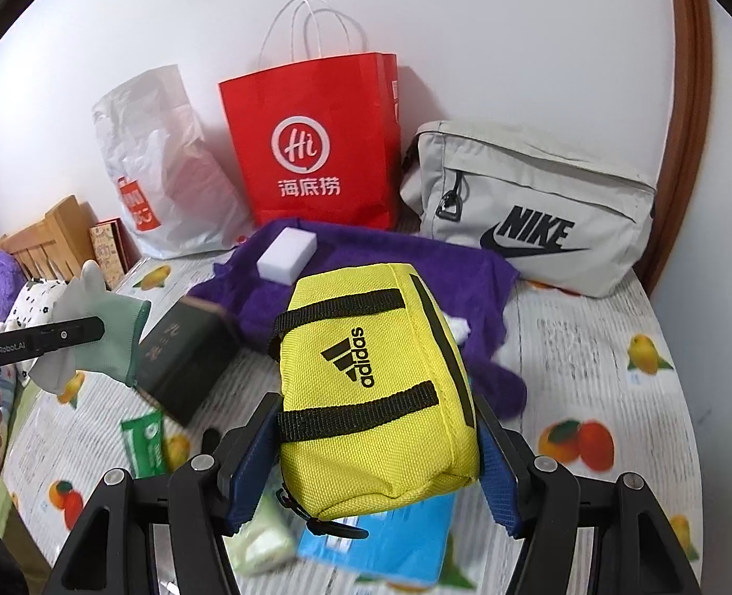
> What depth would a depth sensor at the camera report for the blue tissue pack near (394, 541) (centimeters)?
14.6 centimetres.
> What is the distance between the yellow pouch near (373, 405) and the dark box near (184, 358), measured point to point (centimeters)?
24.0 centimetres.
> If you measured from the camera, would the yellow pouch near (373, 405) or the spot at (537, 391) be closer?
The yellow pouch near (373, 405).
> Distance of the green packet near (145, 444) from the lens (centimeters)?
24.9 centimetres.
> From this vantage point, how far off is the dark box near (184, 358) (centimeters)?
26.5 centimetres.
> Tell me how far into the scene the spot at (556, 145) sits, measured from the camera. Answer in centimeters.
33.2 centimetres.
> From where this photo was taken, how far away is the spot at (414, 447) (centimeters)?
8.7 centimetres.
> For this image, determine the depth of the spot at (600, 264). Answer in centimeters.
32.9 centimetres.
